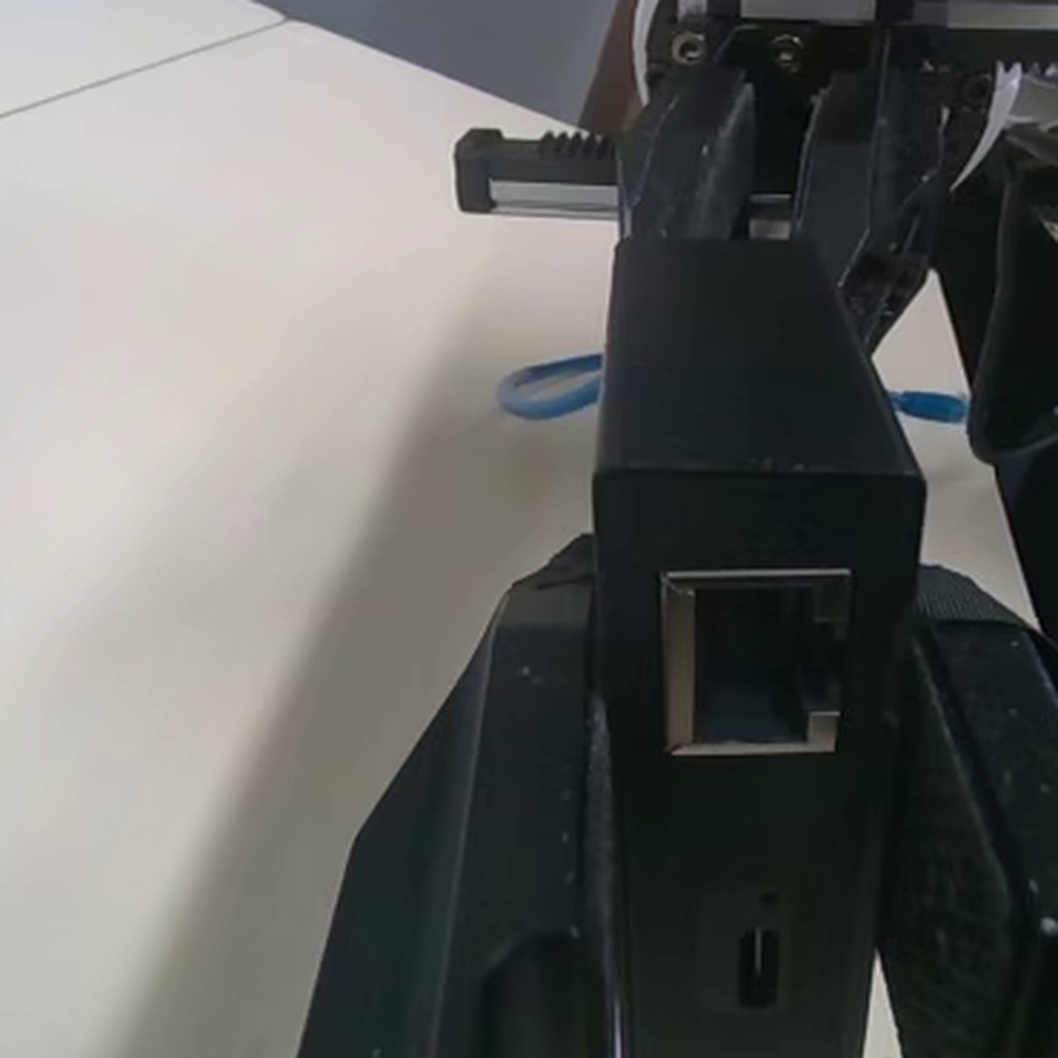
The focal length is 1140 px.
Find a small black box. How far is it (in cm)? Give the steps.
Pixel: (759, 481)
Edges: (601, 664), (896, 664)
Apparent span = 896 - 601 = 295 px
Real span ≈ 1.9 cm
Depth = focal length · real span / apparent span = 1140 · 1.9 / 295 = 7.3 cm
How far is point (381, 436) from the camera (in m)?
0.304
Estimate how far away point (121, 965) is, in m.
0.167
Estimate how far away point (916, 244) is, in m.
0.152
